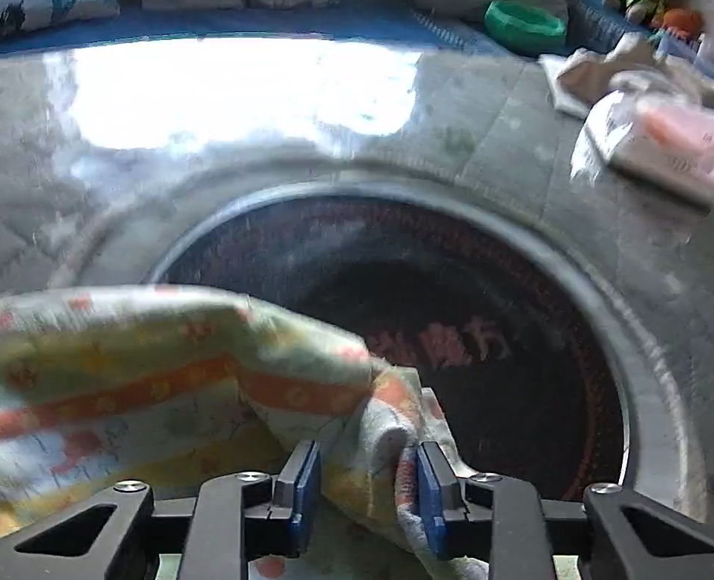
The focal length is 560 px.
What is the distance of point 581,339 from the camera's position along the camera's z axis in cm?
27.2

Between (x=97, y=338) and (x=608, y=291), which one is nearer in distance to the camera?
(x=97, y=338)

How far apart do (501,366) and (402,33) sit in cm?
146.9

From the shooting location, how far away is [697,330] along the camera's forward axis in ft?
0.97

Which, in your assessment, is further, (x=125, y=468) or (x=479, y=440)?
(x=479, y=440)

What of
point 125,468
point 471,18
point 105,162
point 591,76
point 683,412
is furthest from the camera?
point 471,18

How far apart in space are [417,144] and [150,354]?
252mm

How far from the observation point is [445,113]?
41.3 cm

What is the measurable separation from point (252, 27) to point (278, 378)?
1.39 metres

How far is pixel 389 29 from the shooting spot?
4.884 ft

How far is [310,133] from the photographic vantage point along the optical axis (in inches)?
13.78

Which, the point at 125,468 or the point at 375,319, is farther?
the point at 375,319

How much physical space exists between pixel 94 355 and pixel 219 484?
0.342ft

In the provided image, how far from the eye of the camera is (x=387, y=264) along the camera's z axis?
279 mm

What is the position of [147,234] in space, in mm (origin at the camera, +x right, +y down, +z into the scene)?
(-103, -28, 257)

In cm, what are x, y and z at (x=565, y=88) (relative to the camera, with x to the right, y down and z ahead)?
(21.4, -21.1, 51.7)

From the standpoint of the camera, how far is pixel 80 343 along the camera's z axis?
6.99 inches

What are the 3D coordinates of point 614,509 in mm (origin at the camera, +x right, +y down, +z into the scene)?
(45, 38, 83)

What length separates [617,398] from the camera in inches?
9.76

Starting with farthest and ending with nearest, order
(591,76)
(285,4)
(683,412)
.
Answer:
(285,4) → (591,76) → (683,412)

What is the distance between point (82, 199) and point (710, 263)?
425mm

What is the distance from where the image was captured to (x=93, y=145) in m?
0.30

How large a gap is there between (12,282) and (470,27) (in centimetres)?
177.3
